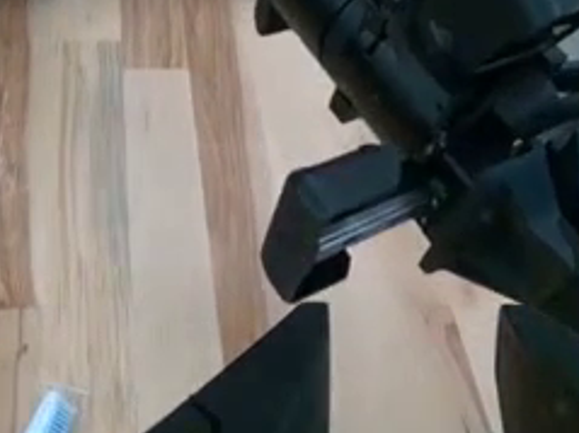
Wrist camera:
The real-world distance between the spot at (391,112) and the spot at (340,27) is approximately 4cm.
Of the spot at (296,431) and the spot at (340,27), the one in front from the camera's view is the spot at (296,431).
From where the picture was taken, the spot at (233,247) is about 45cm away.
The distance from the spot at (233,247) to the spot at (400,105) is 20cm.
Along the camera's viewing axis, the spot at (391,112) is 27cm out.
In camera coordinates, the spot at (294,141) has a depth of 51cm.
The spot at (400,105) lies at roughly 27cm from the camera.
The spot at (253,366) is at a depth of 8cm.
